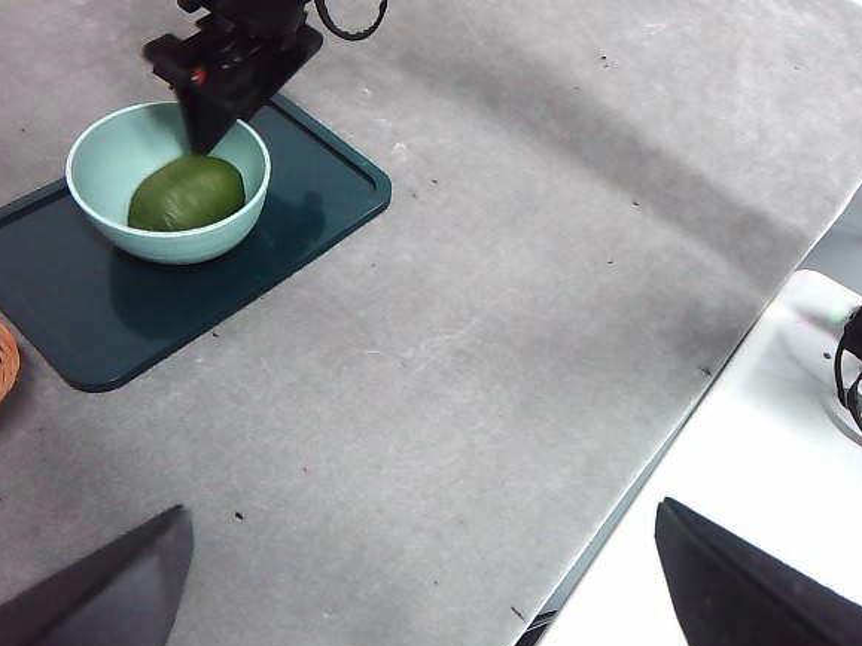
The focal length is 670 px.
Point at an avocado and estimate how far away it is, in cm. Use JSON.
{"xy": [188, 191], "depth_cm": 42.5}
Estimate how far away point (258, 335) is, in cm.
43.8
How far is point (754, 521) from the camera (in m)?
0.415
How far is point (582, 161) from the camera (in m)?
0.579
